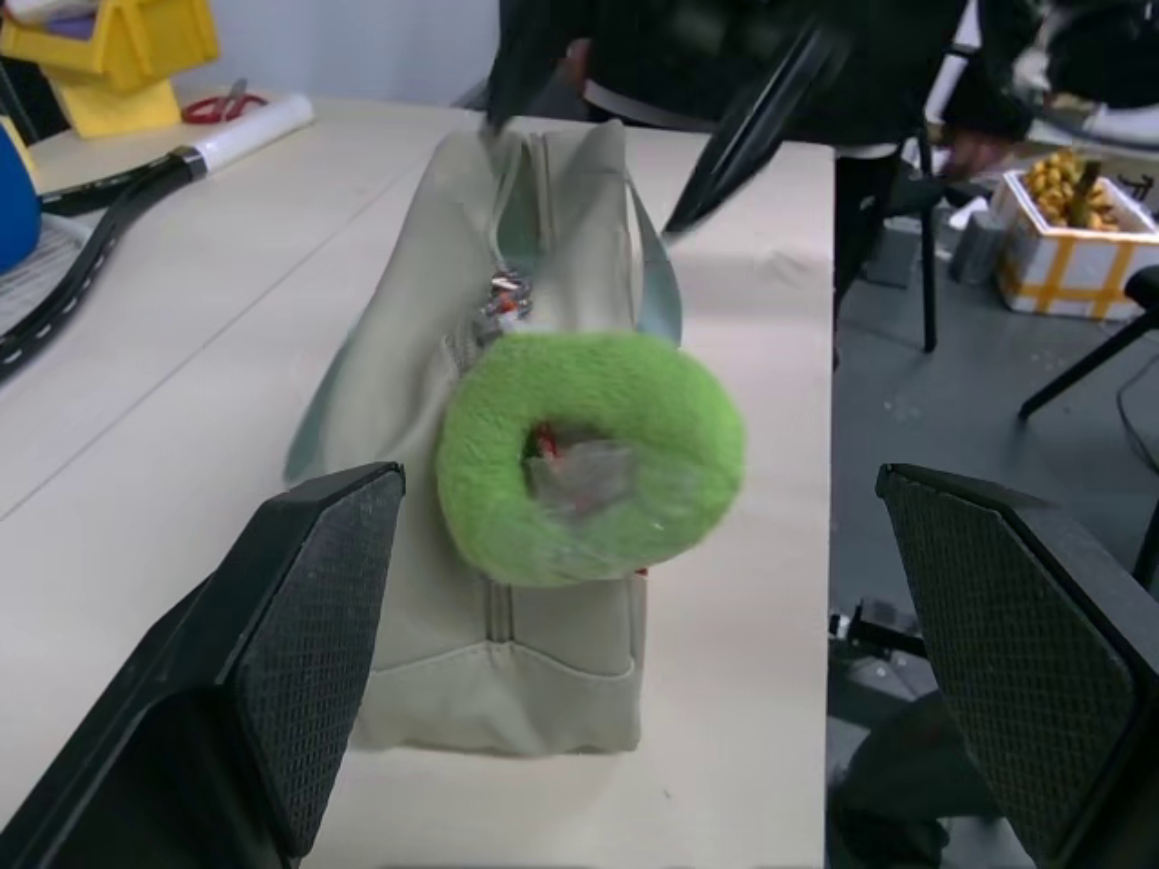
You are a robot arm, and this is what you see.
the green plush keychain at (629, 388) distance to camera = 14.4 cm
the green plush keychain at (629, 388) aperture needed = 6.5 cm
